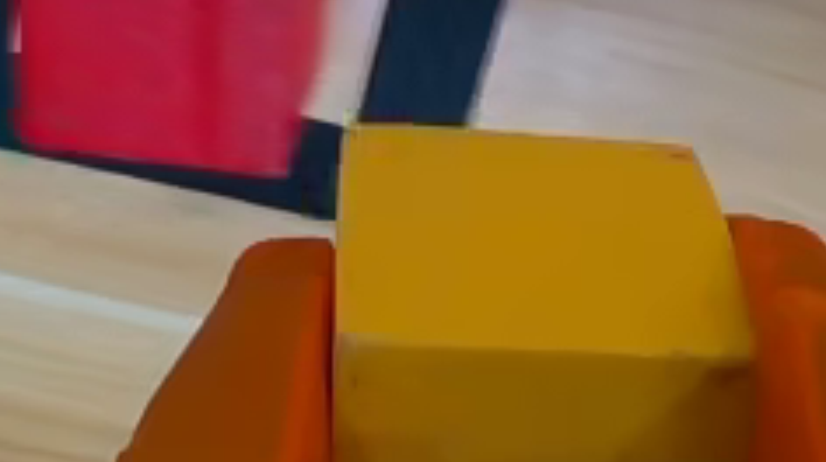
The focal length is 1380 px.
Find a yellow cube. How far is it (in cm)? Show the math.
Location: (544, 320)
Opposite edges: (338, 366), (751, 376)
Size in the image = √((751 - 338)² + (376 - 366)²) = 413 px
True size ≈ 3.7 cm
Depth = focal length × true size / size in the image = 1380 × 3.7 / 413 = 12.4 cm
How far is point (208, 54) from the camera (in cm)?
19.9
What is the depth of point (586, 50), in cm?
23.8
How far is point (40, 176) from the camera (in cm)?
25.4
